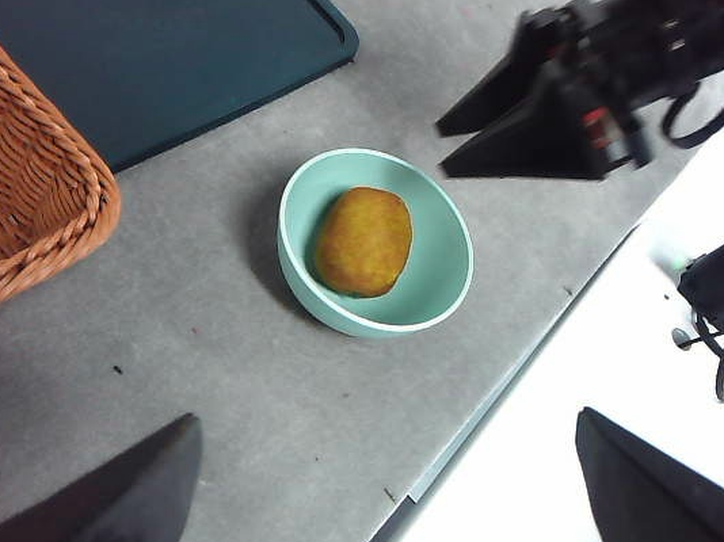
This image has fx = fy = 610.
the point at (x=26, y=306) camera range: 31.7 cm.
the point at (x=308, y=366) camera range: 35.9 cm.
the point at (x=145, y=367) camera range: 32.4 cm.
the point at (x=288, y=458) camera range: 33.0 cm.
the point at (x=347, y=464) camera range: 34.0 cm.
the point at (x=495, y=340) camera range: 41.9 cm.
